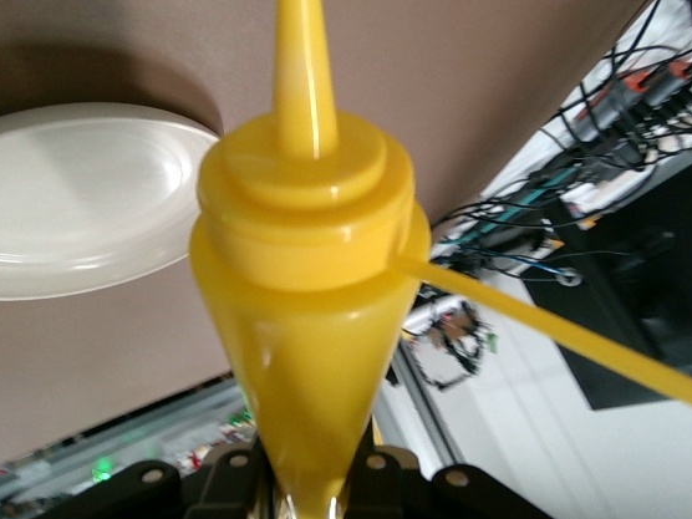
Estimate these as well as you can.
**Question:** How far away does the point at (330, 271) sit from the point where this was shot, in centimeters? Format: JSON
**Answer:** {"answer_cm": 7.2}

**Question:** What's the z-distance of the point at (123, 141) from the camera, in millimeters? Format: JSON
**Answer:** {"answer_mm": 276}

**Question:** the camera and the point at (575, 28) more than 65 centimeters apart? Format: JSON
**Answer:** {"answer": false}

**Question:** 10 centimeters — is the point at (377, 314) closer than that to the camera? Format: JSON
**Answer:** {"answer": true}

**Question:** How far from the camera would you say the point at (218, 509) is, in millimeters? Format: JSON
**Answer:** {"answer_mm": 95}

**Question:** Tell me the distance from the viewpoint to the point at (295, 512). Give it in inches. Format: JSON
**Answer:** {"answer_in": 4.8}

